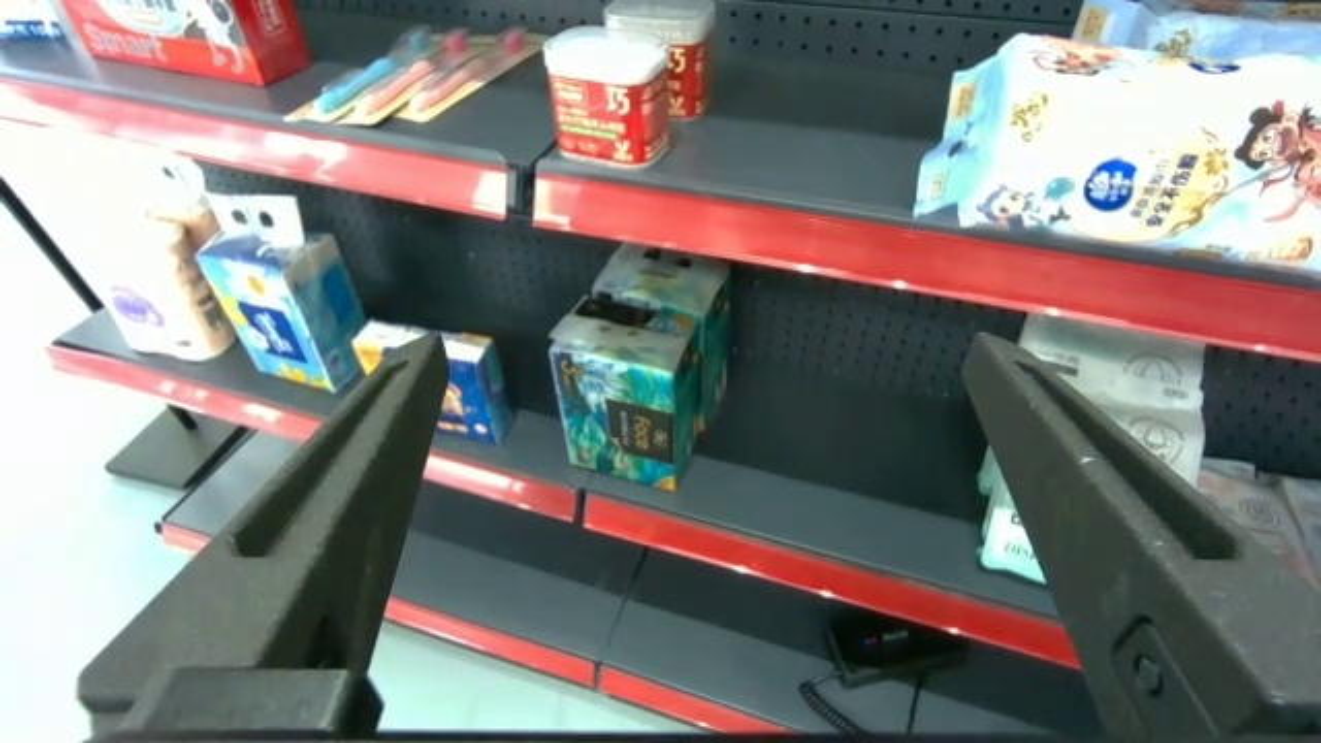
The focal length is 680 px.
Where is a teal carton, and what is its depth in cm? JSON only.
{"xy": [634, 393], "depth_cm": 66.1}
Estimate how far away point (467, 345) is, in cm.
72.0
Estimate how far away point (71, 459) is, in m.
1.227
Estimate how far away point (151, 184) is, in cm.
77.3
